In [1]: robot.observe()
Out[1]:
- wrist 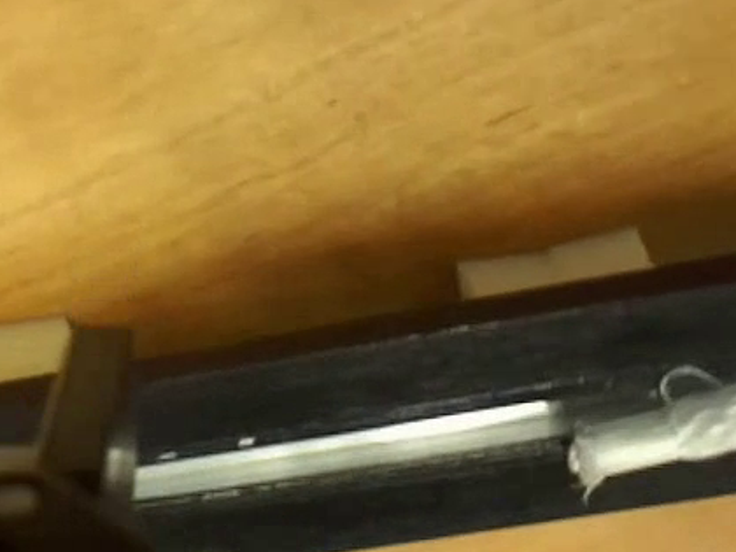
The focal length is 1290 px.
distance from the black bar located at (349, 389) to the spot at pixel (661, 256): 11.1 centimeters
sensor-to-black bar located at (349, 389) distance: 33.0 centimeters
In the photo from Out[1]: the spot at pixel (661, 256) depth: 38.4 centimeters
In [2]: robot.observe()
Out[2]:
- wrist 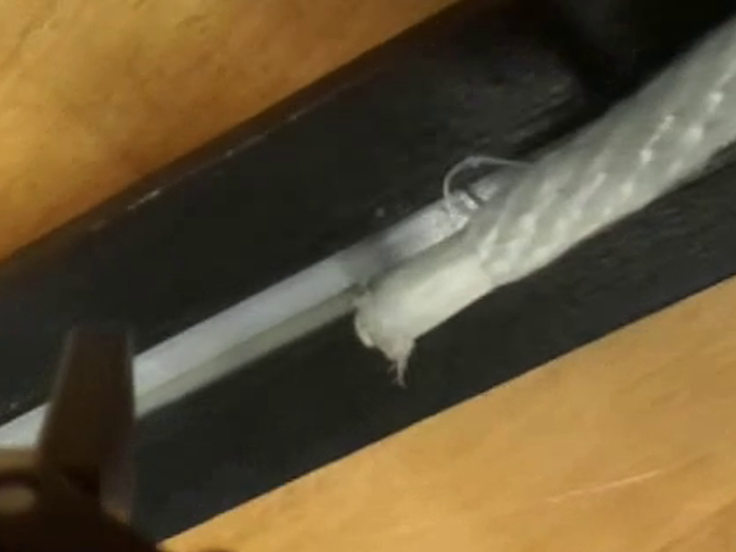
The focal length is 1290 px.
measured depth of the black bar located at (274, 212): 23.6 centimeters
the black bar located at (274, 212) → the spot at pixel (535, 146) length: 4.9 centimeters
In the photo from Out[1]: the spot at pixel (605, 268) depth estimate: 36.4 centimeters
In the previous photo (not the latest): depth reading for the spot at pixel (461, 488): 34.9 centimeters
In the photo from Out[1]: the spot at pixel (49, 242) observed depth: 36.8 centimeters
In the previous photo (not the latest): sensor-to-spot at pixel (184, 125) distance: 35.2 centimeters
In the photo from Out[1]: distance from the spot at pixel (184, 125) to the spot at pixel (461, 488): 12.4 centimeters
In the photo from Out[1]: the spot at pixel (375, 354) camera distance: 32.6 centimeters
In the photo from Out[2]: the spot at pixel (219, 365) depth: 25.1 centimeters
